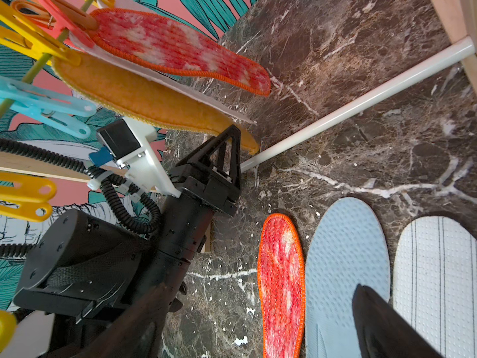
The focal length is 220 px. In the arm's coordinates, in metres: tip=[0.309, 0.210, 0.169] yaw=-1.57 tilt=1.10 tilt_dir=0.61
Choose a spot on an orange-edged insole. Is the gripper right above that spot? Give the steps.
Orange-edged insole: at (281, 259)
Going straight down, the gripper lands at: (392, 279)
Gap right in the picture ≈ -0.125 m
Gap up in the picture ≈ 0.014 m
Picture right, in the arm's axes = (cos(yaw), sin(yaw)) = (cos(-1.57), sin(-1.57)) = (0.001, -1.000)
Picture up, in the arm's axes = (-sin(yaw), cos(yaw)) = (1.000, 0.001)
Move = gap right × picture right + gap up × picture up = -0.125 × (0.001, -1.000) + 0.014 × (1.000, 0.001) = (0.014, 0.125) m
New position = tip + move = (0.309, 0.210) + (0.014, 0.125) = (0.323, 0.335) m
Distance to move = √(0.014² + 0.125²) = 0.126 m
Lined up (within 0.02 m)? 0.126 ≥ 0.02, so no
